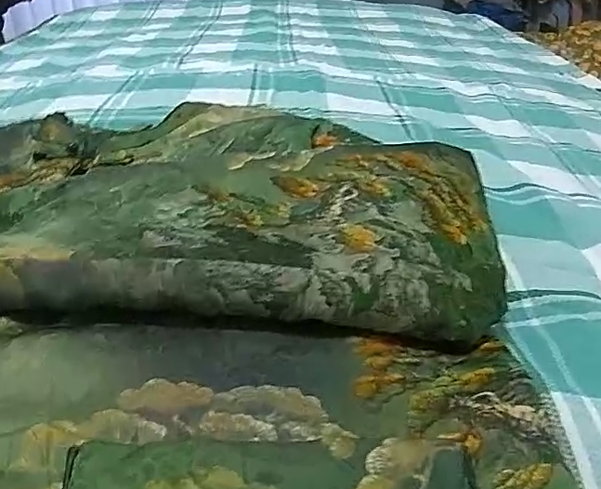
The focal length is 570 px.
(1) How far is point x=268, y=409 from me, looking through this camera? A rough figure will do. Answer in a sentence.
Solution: Its depth is about 199 millimeters.
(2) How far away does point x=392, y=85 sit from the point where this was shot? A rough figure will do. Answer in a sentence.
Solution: I'd estimate 792 millimeters.
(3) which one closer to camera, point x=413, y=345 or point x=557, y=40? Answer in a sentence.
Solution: The nearer one is point x=413, y=345.
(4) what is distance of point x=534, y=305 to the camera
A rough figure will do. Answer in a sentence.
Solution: Point x=534, y=305 sits about 331 millimeters away.
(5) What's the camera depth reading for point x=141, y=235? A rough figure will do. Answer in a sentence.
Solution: It's roughly 295 millimeters from the lens.
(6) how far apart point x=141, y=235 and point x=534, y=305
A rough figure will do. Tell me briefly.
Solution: approx 233 millimeters
